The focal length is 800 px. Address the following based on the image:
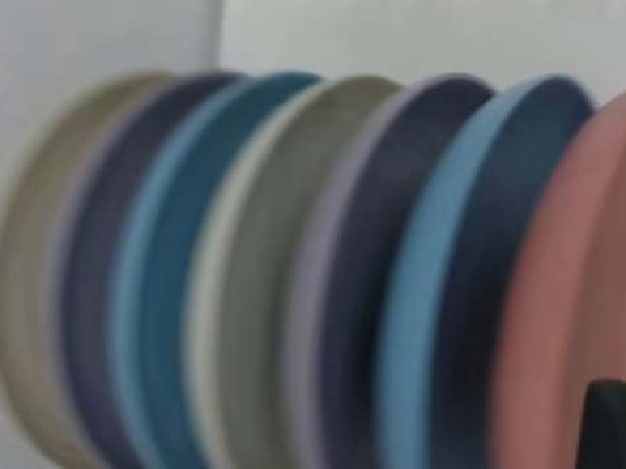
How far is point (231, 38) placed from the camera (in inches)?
19.98

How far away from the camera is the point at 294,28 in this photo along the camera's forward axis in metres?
0.487

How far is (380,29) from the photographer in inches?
18.04

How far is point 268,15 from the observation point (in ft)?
1.632

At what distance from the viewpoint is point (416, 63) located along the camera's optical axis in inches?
17.52

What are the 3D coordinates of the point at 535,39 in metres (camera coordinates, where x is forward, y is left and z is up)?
(0.419, -0.116, 0.102)

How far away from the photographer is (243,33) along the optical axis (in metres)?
0.504

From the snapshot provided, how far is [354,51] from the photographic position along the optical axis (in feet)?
1.526

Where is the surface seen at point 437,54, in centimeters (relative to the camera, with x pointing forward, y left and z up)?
(44.0, -6.8, 9.9)

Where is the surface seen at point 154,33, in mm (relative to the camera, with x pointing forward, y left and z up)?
(471, 90, 115)

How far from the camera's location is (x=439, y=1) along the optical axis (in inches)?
17.47

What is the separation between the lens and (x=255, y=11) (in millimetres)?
502
